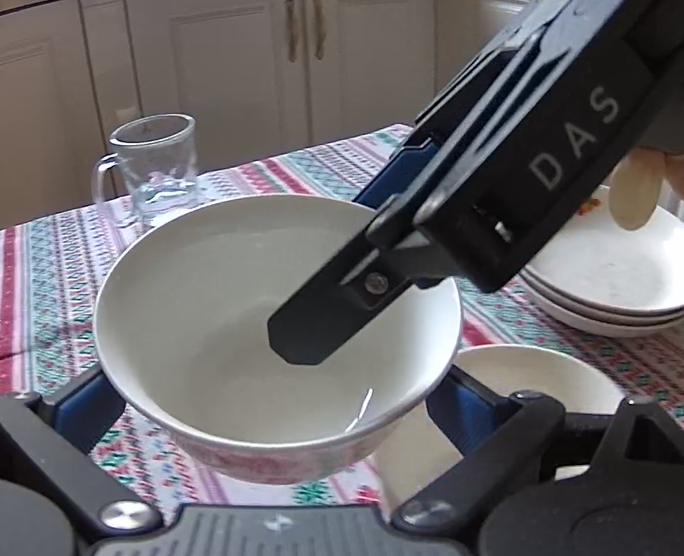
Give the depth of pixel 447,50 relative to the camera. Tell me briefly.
Depth: 46.8 inches.
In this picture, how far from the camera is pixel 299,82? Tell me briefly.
Maybe 43.0 inches.
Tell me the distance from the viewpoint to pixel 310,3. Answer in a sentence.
Pixel 310,3 sits about 39.5 inches away.
